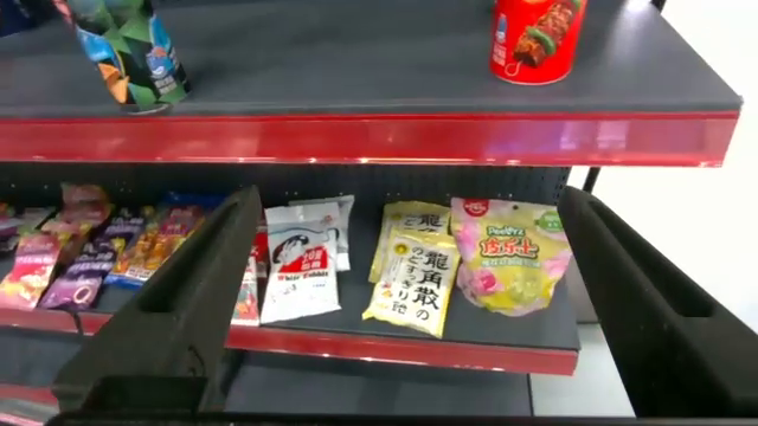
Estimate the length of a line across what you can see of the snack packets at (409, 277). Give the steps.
Physical size ≈ 11.8 cm
Edge pixels: (383, 271), (451, 288)
Size in the image = √((451 - 383)² + (288 - 271)²) = 70 px
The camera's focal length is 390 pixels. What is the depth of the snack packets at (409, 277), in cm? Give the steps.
Distance from the camera = focal length × physical size / size in the image = 390 × 11.8 / 70 = 65.7 cm
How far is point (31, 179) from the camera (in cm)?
93.4
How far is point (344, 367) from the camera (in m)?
1.007
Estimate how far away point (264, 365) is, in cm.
103.4
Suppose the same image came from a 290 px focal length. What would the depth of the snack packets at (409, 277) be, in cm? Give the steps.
Distance from the camera = focal length × physical size / size in the image = 290 × 11.8 / 70 = 48.9 cm
